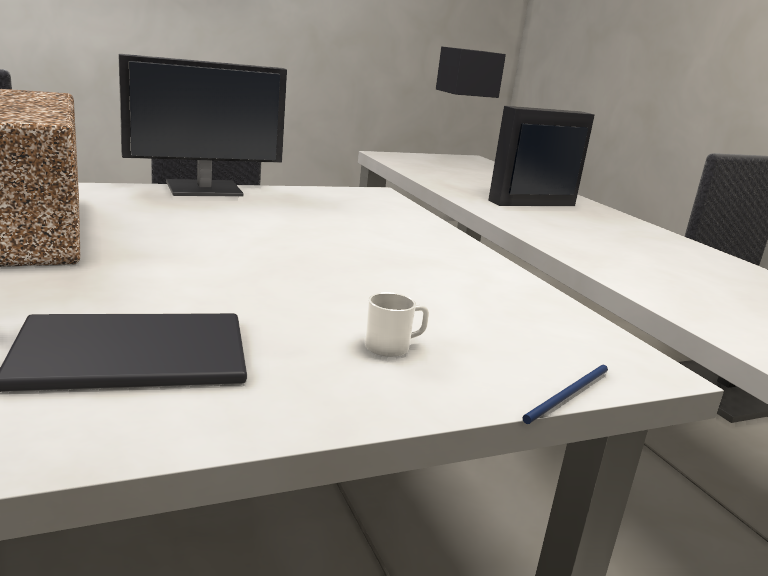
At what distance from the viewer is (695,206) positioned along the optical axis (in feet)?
8.98

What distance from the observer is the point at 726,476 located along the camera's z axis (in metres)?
2.30

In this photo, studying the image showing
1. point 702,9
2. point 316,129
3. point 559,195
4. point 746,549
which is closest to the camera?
point 746,549

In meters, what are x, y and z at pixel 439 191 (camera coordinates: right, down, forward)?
(0.220, -0.383, 2.670)

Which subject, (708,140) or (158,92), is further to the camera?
(708,140)

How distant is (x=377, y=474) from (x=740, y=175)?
2.40 meters

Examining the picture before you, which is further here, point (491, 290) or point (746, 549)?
point (746, 549)

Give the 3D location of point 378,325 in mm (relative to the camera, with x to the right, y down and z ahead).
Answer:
(-10, 67, 1194)

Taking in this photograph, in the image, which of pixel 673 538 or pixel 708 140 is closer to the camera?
pixel 673 538

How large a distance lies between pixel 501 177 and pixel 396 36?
232.2 cm

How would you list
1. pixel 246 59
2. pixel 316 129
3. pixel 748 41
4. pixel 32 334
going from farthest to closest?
pixel 316 129
pixel 246 59
pixel 748 41
pixel 32 334

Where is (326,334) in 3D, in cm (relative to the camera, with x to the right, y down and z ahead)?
(-10.9, 8.8, 127.5)

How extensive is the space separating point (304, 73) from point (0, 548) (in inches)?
131.86

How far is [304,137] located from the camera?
445.4 centimetres

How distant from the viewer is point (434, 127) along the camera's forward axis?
4.80m

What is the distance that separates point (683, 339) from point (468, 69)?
75.68 inches

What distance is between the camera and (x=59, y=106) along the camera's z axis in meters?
1.57

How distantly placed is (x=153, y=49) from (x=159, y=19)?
0.17m

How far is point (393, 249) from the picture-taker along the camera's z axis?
5.977ft

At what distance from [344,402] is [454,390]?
0.639 ft

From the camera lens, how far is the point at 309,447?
0.93 metres

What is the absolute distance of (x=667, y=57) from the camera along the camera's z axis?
11.908ft

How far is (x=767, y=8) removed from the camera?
10.147ft
